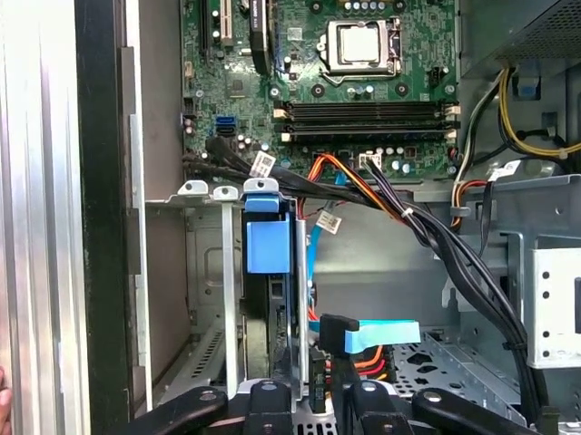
How far should the jaws open to grab the processor socket at (x=356, y=47)? Measure in m.
0.048 metres
Find the depth of the processor socket at (x=356, y=47). Measure in m.
0.313 metres
length the processor socket at (x=356, y=47) please
Measure in m.
0.074 metres
